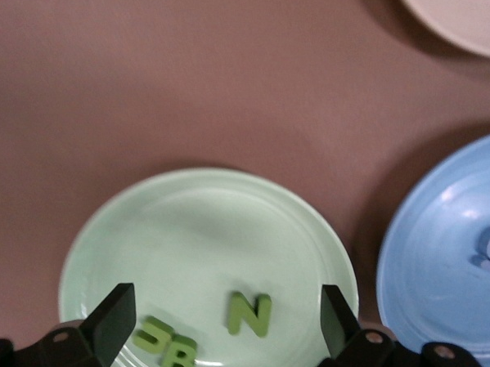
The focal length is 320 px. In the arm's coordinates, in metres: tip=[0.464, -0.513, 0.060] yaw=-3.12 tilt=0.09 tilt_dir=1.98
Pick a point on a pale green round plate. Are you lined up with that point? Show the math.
Pale green round plate: pixel (197, 235)
Spot straight below the gripper: (230, 254)
Gap right in the picture ~ -0.024 m
Gap up in the picture ~ 0.016 m
Picture right, in the arm's axes = (cos(yaw), sin(yaw)) = (cos(-3.12), sin(-3.12)) = (-1.000, -0.022)
Picture up, in the arm's axes = (-sin(yaw), cos(yaw)) = (0.022, -1.000)
Move = gap right * picture right + gap up * picture up = -0.024 * (-1.000, -0.022) + 0.016 * (0.022, -1.000) = (0.024, -0.015) m
New position = tip + move = (0.464, -0.513) + (0.024, -0.015) = (0.488, -0.528) m
Distance to move = sqrt(0.024**2 + (-0.015)**2) = 0.028 m
Lined up (within 0.02 m)? 0.028 >= 0.02, so no
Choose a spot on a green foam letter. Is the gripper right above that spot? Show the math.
Green foam letter: pixel (155, 334)
Spot straight below the gripper: (230, 254)
Gap right in the picture ~ -0.056 m
Gap up in the picture ~ -0.059 m
Picture right, in the arm's axes = (cos(yaw), sin(yaw)) = (cos(-3.12), sin(-3.12)) = (-1.000, -0.022)
Picture up, in the arm's axes = (-sin(yaw), cos(yaw)) = (0.022, -1.000)
Move = gap right * picture right + gap up * picture up = -0.056 * (-1.000, -0.022) + (-0.059) * (0.022, -1.000) = (0.055, 0.060) m
New position = tip + move = (0.464, -0.513) + (0.055, 0.060) = (0.519, -0.453) m
Distance to move = sqrt(0.055**2 + 0.060**2) = 0.081 m
Lined up (within 0.02 m)? 0.081 >= 0.02, so no
